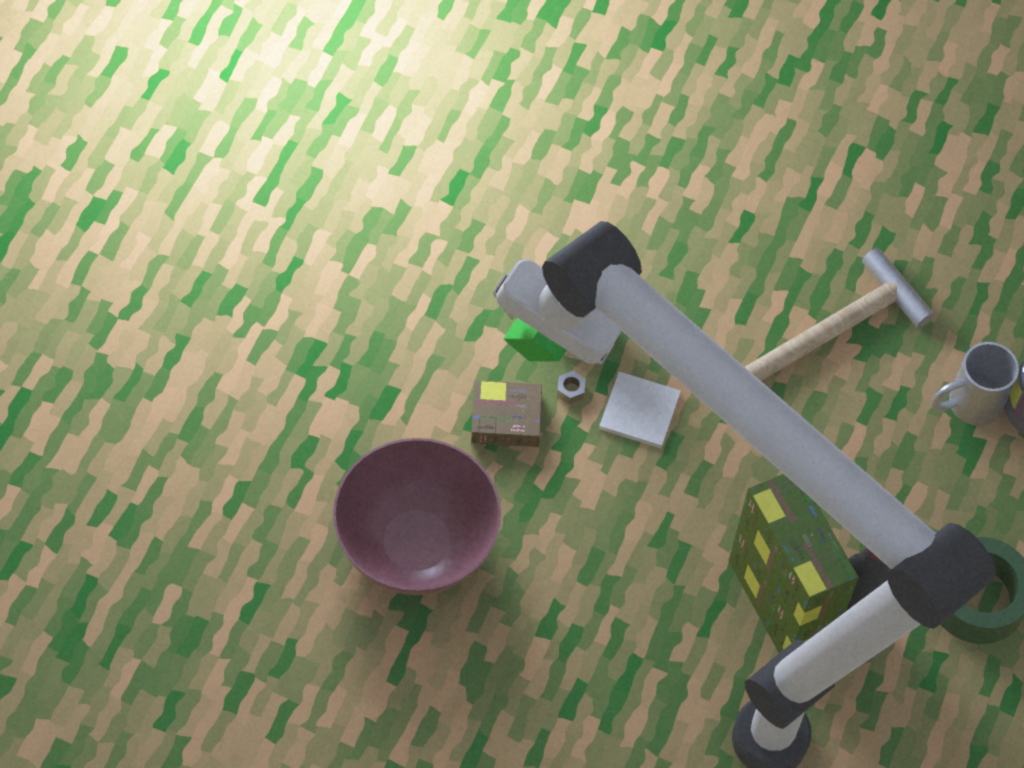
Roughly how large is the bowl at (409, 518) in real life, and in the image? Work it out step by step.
Real size ≈ 18.7 cm
Opposite edges: (344, 552), (490, 478)
Size in pixels = √((490 − 344)² + (552 − 478)²) = 164 px
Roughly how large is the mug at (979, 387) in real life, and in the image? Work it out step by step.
Real size ≈ 10.0 cm
Opposite edges: (958, 416), (1008, 350)
Size in pixels = √((1008 − 958)² + (416 − 350)²) = 83 px
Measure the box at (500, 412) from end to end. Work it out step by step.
Real size ≈ 7.9 cm
Opposite edges: (473, 411), (540, 415)
Size in pixels = √((540 − 473)² + (415 − 411)²) = 67 px
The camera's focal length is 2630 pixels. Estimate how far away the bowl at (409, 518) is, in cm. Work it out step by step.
Distance from the camera = focal length × real size / size in pixels = 2630 × 18.7 / 164 = 299.9 cm
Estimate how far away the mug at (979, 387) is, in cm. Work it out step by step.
Distance from the camera = focal length × real size / size in pixels = 2630 × 10.0 / 83 = 316.9 cm
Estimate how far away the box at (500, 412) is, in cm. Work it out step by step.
Distance from the camera = focal length × real size / size in pixels = 2630 × 7.9 / 67 = 310.1 cm
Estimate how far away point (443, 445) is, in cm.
302.7
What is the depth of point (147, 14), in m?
3.38
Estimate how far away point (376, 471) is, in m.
3.04
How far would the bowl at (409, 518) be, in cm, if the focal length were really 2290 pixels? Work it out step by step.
Distance from the camera = focal length × real size / size in pixels = 2290 × 18.7 / 164 = 261.1 cm
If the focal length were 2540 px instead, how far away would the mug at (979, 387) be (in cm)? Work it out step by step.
Distance from the camera = focal length × real size / size in pixels = 2540 × 10.0 / 83 = 306.0 cm
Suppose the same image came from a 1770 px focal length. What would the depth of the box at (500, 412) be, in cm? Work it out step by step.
Distance from the camera = focal length × real size / size in pixels = 1770 × 7.9 / 67 = 208.7 cm
